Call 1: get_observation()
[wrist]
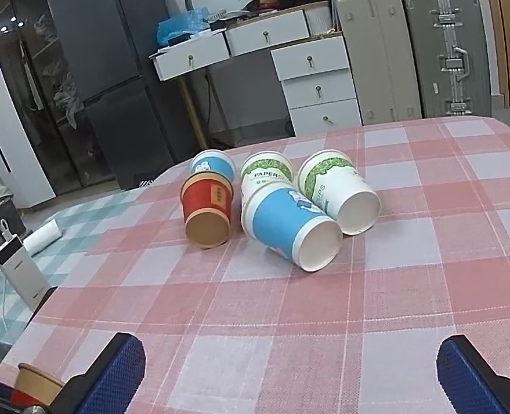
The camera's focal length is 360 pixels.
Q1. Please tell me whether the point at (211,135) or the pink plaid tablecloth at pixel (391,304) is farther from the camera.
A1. the point at (211,135)

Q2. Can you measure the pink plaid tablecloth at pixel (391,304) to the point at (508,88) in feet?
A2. around 7.3 feet

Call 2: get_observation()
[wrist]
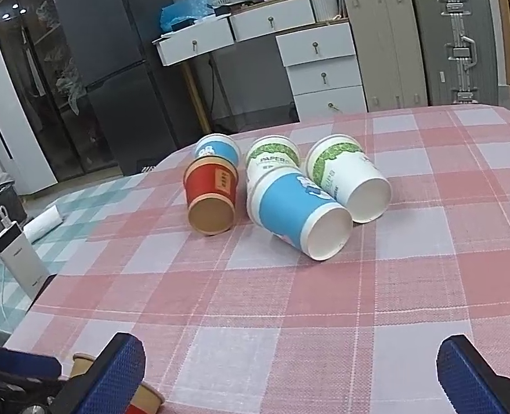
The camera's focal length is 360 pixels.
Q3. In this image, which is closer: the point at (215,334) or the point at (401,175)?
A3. the point at (215,334)

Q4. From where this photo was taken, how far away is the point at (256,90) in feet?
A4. around 7.2 feet

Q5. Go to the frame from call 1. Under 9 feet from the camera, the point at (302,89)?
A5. yep

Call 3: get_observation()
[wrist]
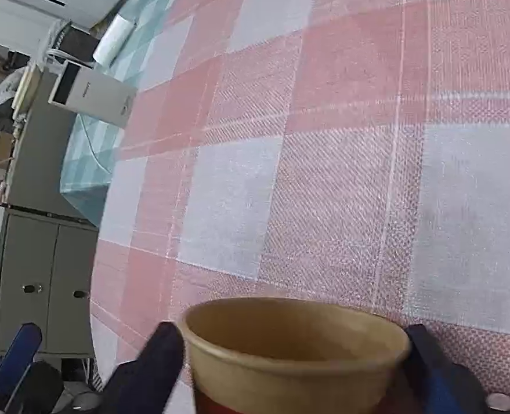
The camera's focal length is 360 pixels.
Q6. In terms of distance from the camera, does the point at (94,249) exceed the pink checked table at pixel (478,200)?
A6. yep

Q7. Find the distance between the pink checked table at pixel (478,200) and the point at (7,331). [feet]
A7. around 3.8 feet

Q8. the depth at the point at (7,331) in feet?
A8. around 2.7 feet

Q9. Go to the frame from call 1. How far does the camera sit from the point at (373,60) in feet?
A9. around 4.9 feet

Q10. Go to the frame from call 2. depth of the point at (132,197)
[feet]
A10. around 2.0 feet

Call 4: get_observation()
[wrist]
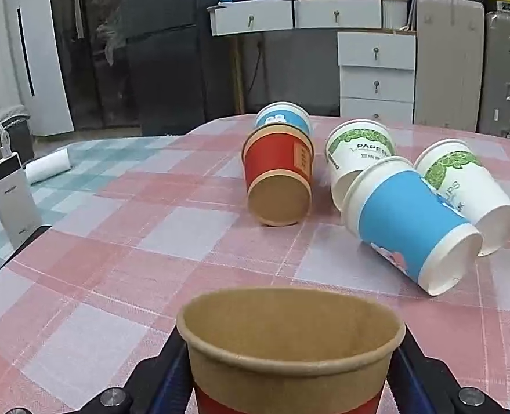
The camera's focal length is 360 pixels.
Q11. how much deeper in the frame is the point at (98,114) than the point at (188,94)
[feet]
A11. around 1.7 feet

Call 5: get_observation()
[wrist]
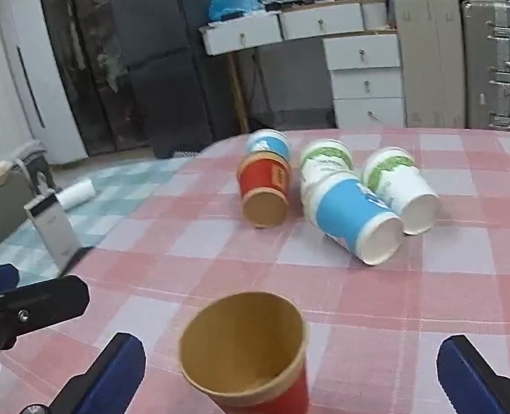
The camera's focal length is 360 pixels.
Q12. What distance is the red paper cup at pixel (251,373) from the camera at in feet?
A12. around 0.7 feet

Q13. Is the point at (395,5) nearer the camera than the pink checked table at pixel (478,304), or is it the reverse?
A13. the pink checked table at pixel (478,304)

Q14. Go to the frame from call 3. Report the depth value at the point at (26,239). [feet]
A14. around 2.9 feet

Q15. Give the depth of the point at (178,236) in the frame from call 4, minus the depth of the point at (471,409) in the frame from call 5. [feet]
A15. 0.8 feet

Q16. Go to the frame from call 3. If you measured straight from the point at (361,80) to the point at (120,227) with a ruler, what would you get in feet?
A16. around 0.8 feet

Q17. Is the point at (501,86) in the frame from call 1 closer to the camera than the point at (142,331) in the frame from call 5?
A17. nope

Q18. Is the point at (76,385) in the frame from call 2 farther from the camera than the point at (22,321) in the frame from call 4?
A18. nope

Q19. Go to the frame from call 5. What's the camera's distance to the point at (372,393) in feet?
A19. around 0.7 feet

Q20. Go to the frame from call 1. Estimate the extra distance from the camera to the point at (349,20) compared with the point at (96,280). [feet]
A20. around 3.2 feet

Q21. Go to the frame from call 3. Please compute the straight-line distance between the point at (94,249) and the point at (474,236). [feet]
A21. around 3.7 feet

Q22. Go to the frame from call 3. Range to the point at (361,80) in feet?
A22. around 0.5 feet

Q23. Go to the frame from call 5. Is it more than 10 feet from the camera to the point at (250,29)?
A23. nope

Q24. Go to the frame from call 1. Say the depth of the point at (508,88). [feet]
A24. around 5.7 feet

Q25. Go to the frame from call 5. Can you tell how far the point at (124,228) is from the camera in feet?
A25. around 1.7 feet

